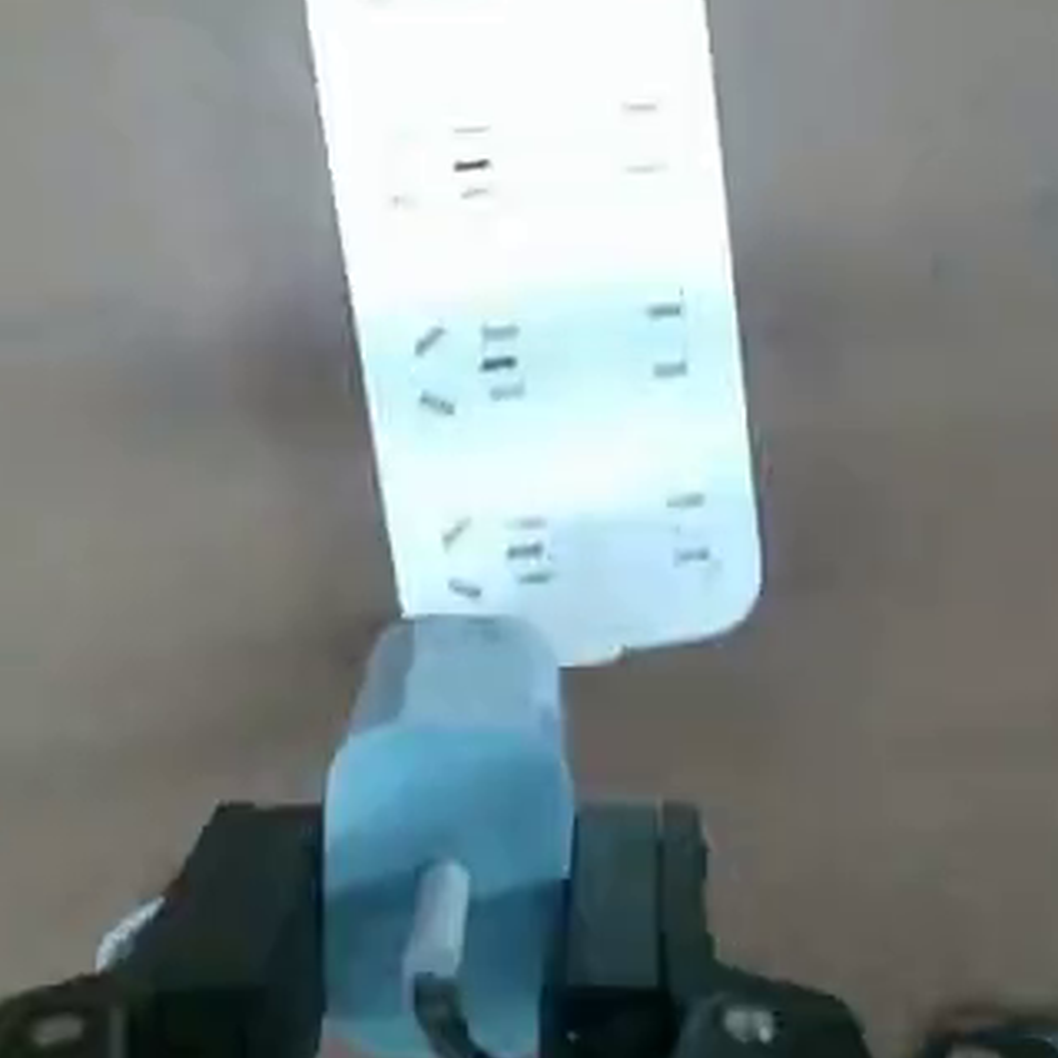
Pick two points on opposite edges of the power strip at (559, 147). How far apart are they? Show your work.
Real size ≈ 8.1 cm
Endpoints: (329, 174), (718, 130)
Size in the image = √((718 − 329)² + (174 − 130)²) = 391 px
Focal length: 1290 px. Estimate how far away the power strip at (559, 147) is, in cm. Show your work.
Depth = focal length × real size / size in the image = 1290 × 8.1 / 391 = 26.7 cm
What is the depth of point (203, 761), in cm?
31.0
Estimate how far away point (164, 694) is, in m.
0.306
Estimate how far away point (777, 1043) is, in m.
0.101
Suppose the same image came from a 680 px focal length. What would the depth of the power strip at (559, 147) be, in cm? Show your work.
Depth = focal length × real size / size in the image = 680 × 8.1 / 391 = 14.1 cm
